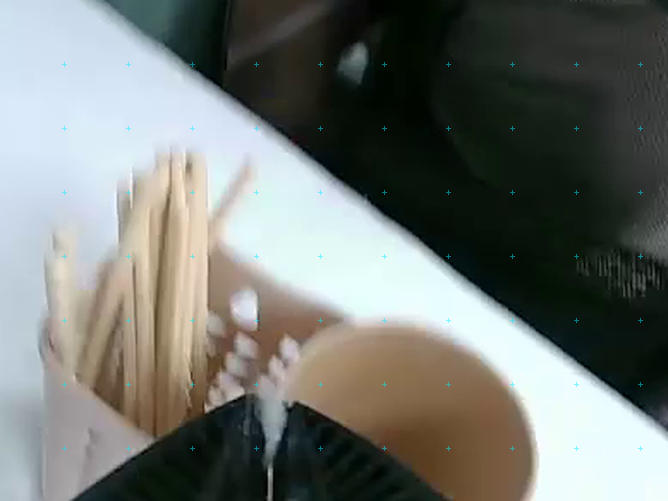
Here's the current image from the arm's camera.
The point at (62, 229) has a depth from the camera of 0.42 meters.
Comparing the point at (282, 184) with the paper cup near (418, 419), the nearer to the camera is the paper cup near (418, 419).
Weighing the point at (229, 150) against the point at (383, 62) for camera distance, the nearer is the point at (229, 150).
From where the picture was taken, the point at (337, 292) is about 0.45 meters away.
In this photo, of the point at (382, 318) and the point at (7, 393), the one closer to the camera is the point at (7, 393).
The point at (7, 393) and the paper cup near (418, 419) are 0.21 meters apart.
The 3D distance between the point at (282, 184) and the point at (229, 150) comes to 0.04 meters.
